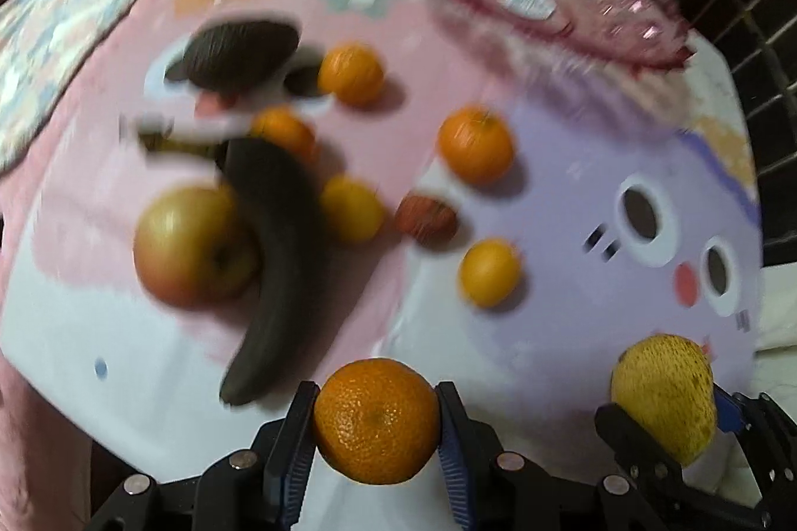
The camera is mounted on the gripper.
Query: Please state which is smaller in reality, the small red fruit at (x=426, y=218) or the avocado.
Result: small red fruit
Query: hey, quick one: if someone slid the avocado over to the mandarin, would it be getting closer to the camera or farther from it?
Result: closer
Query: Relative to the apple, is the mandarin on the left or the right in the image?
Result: right
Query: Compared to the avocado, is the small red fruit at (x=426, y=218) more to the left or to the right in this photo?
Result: right
